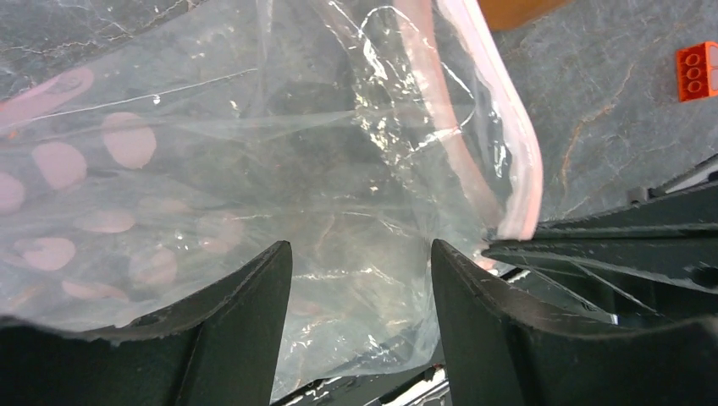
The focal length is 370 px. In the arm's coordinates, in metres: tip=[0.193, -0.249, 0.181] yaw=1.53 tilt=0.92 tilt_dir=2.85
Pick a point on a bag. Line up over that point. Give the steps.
Bag: at (310, 123)
Going straight down, the gripper lands at: (299, 227)
Offset right in the image ≈ 0.009 m
Offset up in the image ≈ 0.088 m
Image right, in the arm's axes = (cos(yaw), sin(yaw)) = (cos(1.53), sin(1.53)) = (0.041, 0.999)
Image up, in the arm's axes = (-sin(yaw), cos(yaw)) = (-0.999, 0.041)
Move = offset right * image right + offset up * image up = 0.009 * (0.041, 0.999) + 0.088 * (-0.999, 0.041) = (-0.088, 0.013) m
Target = tip + move = (0.193, -0.249) + (-0.088, 0.013) = (0.105, -0.236) m
Distance to move = sqrt((-0.088)^2 + 0.013^2) = 0.089 m
Lined up to begin with (within 0.02 m)? 0.089 >= 0.02, so no
